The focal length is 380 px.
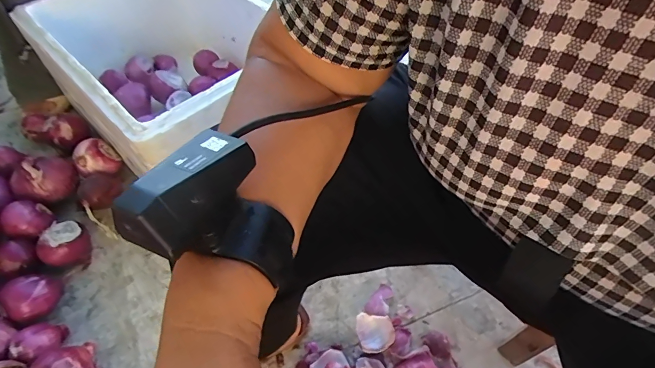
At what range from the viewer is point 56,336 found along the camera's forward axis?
631 mm

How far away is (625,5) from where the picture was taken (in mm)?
152

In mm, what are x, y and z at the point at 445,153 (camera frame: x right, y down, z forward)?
(78, -20, 248)

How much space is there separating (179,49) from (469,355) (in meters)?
1.150

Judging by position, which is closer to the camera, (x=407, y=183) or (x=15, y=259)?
(x=407, y=183)

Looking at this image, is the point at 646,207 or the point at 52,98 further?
the point at 52,98

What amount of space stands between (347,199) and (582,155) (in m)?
0.229

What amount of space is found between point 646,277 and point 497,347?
1.779ft

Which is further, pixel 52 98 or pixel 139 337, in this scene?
pixel 52 98

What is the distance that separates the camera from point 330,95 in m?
0.276

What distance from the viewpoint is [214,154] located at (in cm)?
18.7

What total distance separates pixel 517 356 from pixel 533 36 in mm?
635

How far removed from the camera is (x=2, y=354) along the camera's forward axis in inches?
23.69

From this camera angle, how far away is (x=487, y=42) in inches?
7.72

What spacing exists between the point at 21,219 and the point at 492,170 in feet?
2.736

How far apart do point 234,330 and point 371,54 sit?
0.617 ft

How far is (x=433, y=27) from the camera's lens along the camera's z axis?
21.3cm

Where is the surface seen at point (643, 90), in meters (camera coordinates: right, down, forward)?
(0.139, -0.041, 0.165)

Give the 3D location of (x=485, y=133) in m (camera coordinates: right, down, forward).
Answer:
(0.090, -0.029, 0.213)

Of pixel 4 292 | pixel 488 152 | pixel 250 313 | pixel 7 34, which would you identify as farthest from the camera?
pixel 7 34

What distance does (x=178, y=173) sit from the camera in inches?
6.78

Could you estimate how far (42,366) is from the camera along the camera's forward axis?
0.554 meters

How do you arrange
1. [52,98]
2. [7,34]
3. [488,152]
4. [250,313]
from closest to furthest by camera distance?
[250,313], [488,152], [7,34], [52,98]
